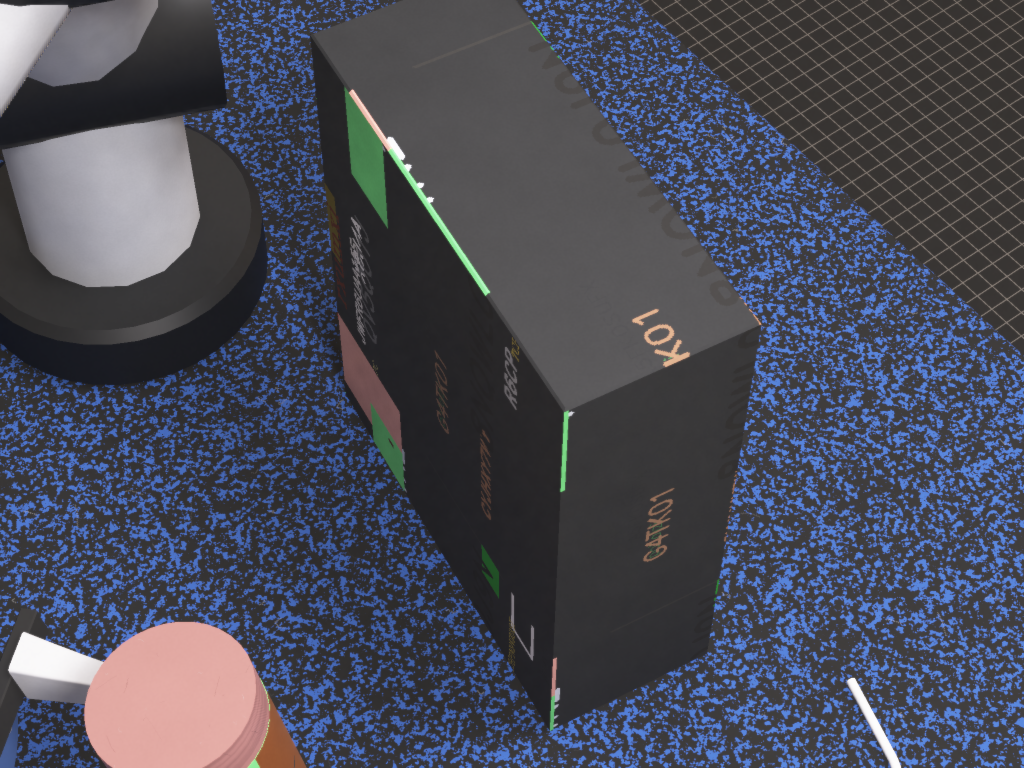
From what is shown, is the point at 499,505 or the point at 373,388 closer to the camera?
the point at 499,505

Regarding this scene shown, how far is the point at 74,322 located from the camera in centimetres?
84.2

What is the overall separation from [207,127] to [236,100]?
0.020m

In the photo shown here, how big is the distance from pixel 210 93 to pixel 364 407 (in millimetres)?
143

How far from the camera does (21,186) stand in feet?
2.689

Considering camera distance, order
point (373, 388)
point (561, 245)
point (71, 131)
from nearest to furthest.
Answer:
point (561, 245), point (71, 131), point (373, 388)

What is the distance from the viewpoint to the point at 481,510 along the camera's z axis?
2.439 feet

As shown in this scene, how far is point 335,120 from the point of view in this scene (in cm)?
71.4

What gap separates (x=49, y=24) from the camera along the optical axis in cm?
60.8

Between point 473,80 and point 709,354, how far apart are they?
125 mm

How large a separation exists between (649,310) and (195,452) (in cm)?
27.3

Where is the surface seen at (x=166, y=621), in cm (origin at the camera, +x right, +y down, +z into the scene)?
(-12.8, 8.8, 80.6)

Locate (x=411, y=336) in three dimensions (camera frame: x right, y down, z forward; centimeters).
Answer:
(-3.4, -1.6, 73.6)

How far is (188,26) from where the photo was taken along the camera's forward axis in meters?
0.742

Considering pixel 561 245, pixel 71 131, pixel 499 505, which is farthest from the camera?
pixel 71 131

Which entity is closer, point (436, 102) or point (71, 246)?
point (436, 102)

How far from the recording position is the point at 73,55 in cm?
70.6

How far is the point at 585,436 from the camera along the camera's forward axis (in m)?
0.632

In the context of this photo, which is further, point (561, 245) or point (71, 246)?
point (71, 246)

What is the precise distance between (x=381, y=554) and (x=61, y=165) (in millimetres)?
187

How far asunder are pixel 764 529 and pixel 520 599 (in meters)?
0.129

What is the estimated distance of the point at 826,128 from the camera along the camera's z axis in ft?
7.203

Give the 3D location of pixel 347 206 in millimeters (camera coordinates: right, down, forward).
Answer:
(-56, -61, 744)
